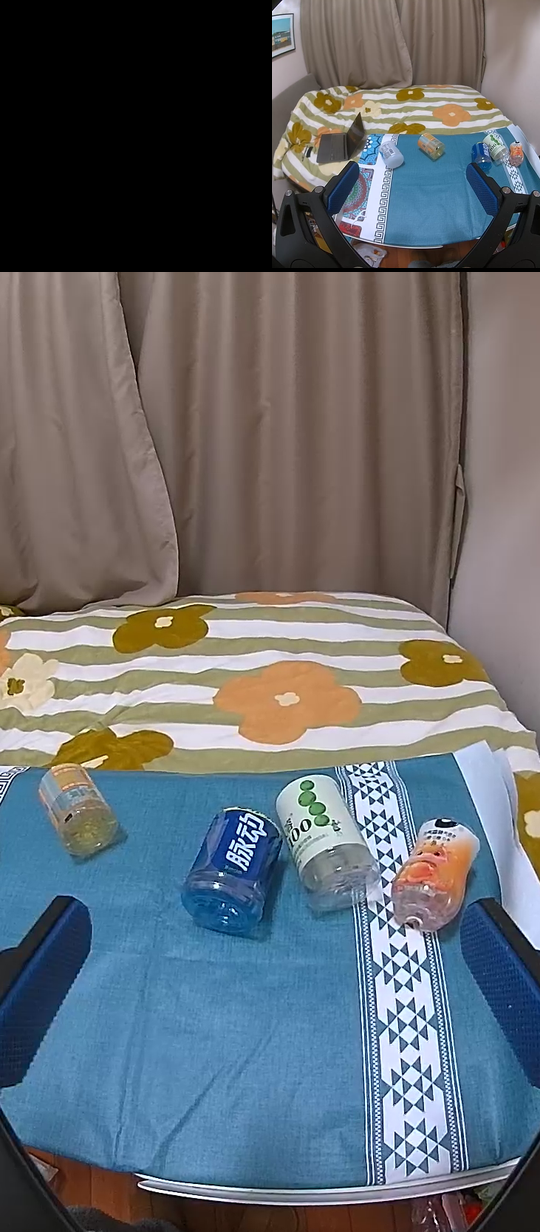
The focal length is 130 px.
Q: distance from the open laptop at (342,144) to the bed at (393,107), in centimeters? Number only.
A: 51.0
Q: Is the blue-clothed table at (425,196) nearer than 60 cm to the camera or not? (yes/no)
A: yes
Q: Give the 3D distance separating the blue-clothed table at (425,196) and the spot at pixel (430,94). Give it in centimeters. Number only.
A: 96.6
